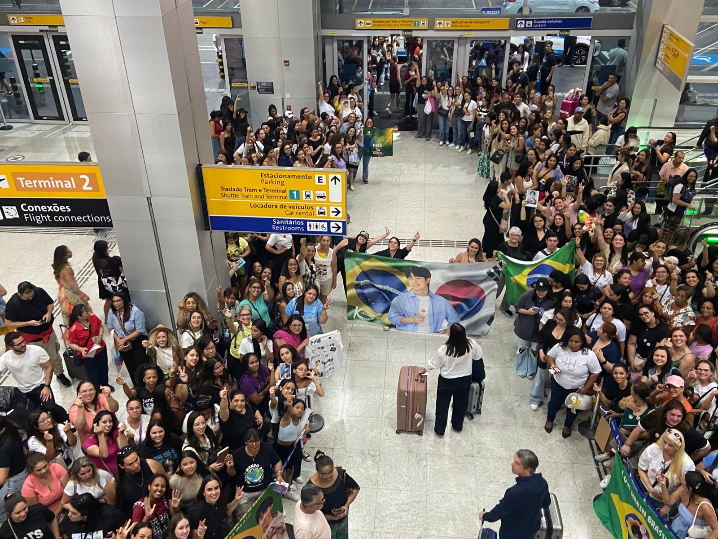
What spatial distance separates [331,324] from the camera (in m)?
9.40

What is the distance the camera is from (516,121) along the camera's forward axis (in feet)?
44.3

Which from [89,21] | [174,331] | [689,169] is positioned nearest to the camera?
[89,21]

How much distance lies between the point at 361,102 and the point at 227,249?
33.2 ft

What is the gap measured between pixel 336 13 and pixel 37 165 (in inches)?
462

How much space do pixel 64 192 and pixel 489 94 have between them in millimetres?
11905

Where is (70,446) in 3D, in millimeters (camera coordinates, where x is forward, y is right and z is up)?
(6016, -2790, -1706)

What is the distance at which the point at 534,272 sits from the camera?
864cm

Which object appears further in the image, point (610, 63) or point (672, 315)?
point (610, 63)

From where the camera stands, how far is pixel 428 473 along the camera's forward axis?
6.92 meters

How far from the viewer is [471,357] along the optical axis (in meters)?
6.77

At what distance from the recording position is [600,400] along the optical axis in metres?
6.93

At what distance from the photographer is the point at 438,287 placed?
8.73m

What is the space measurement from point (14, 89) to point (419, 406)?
57.4ft

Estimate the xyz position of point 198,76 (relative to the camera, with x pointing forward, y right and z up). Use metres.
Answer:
(7.59, -1.96, 2.36)

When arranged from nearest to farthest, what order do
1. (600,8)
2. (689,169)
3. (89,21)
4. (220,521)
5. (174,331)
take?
(220,521), (89,21), (174,331), (689,169), (600,8)

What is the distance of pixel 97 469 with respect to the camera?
213 inches

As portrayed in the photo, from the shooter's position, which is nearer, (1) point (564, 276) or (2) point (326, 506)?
(2) point (326, 506)

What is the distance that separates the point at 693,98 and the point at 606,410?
1359cm

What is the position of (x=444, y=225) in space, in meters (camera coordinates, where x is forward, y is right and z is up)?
(12.31, 1.70, 0.87)

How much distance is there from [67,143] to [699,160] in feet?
52.5

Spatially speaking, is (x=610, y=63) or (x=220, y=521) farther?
(x=610, y=63)

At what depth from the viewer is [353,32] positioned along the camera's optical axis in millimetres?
16562
